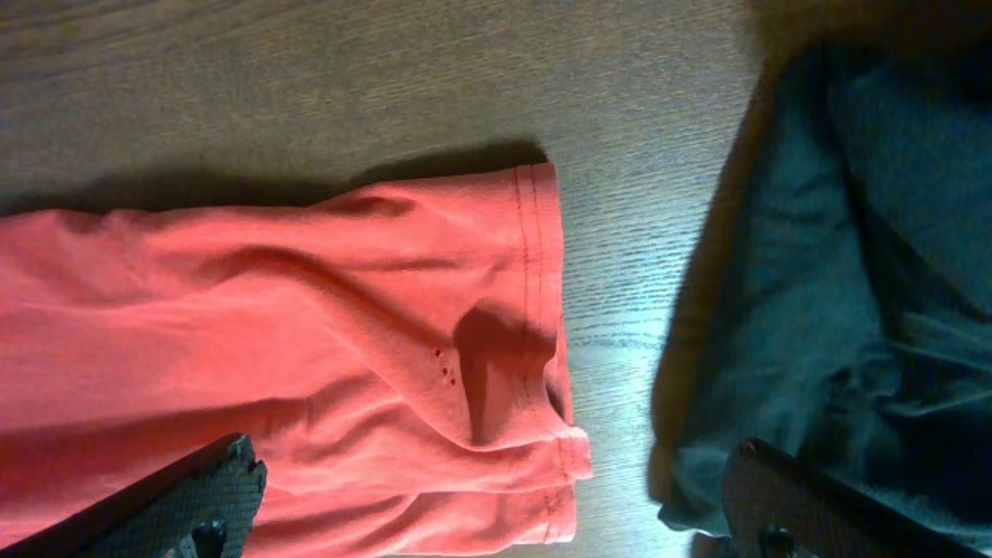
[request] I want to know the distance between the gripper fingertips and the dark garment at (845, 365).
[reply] 18.9 centimeters in a straight line.
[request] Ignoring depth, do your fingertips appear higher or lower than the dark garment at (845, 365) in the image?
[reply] In the image, the fingertips appear lower than the dark garment at (845, 365).
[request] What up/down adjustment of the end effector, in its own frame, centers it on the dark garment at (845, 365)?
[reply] Shift 5.0 centimeters down.
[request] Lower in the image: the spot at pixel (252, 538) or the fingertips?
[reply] In the image, the spot at pixel (252, 538) appears lower than the fingertips.
